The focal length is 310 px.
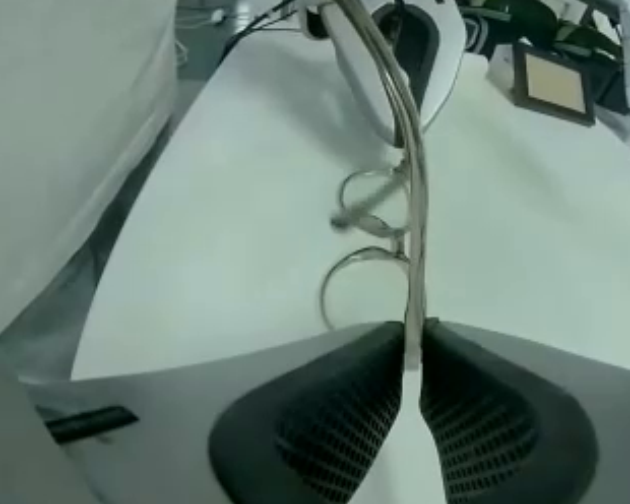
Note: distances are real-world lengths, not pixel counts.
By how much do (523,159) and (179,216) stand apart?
0.977 feet

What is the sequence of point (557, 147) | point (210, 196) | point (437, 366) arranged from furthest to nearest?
point (557, 147) → point (210, 196) → point (437, 366)

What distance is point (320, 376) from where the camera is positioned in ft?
0.294

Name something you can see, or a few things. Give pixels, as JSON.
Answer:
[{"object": "glasses", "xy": [366, 224]}]

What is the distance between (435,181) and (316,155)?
0.095 m

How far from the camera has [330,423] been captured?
91mm

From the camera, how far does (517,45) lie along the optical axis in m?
0.311

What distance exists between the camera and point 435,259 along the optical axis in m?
0.178

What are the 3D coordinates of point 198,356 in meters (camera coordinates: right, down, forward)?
(-0.052, 0.046, 0.143)

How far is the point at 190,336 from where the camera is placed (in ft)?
0.483

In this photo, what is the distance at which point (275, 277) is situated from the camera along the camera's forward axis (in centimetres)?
16.7

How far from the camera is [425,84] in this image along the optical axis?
157 mm

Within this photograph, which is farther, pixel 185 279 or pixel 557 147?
pixel 557 147

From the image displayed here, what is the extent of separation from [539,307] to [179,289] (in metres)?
0.199

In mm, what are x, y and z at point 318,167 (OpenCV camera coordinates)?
(1, -59, 217)

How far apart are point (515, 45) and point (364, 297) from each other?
17.16 inches

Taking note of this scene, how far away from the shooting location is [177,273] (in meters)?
0.164

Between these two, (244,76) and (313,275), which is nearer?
(313,275)
